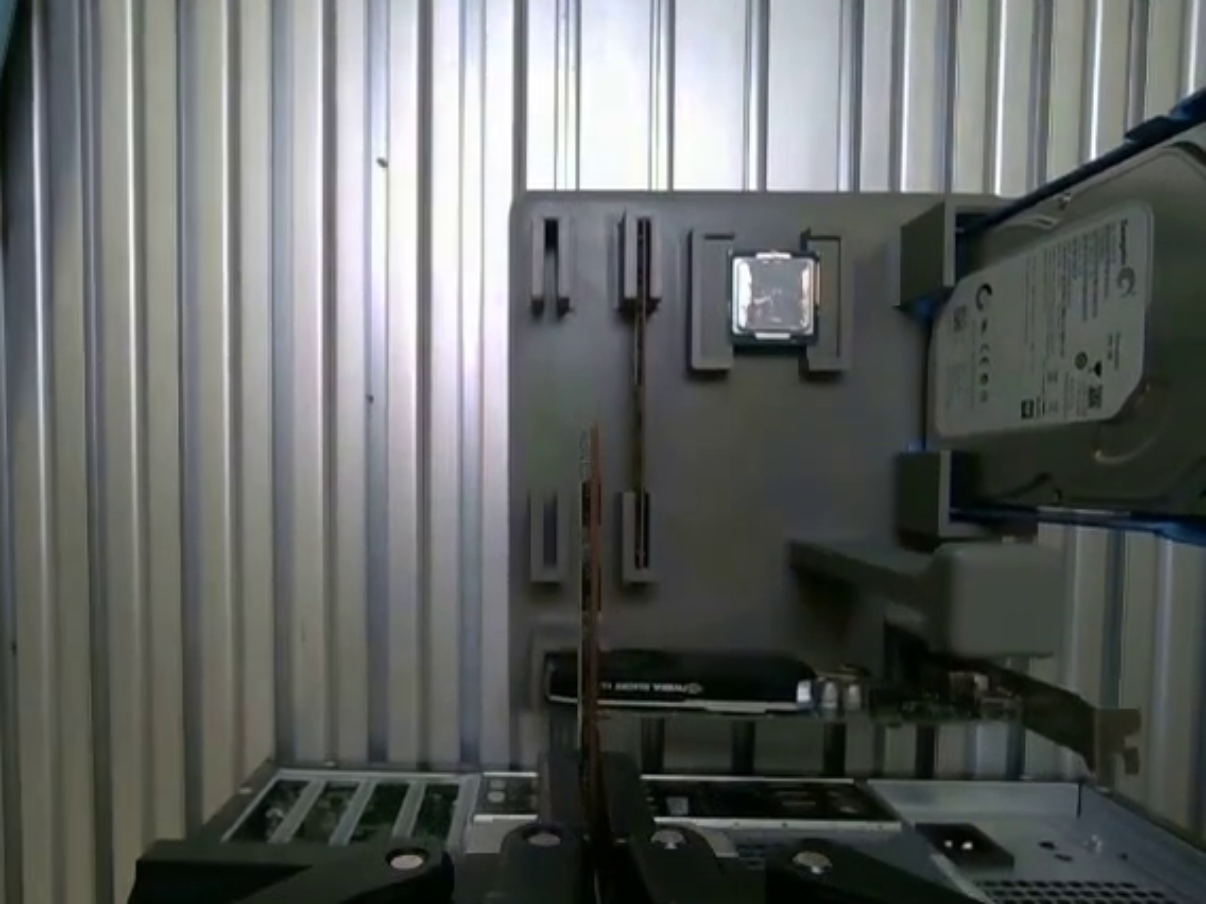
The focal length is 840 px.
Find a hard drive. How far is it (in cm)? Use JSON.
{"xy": [1069, 351], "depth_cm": 25.4}
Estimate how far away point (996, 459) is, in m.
0.293
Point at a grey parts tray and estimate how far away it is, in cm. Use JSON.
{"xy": [699, 512], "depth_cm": 34.7}
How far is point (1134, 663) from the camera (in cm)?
35.5
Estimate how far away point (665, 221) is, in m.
0.339
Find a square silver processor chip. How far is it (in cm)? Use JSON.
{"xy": [771, 298], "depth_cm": 33.1}
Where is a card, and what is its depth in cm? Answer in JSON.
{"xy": [699, 686], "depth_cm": 27.9}
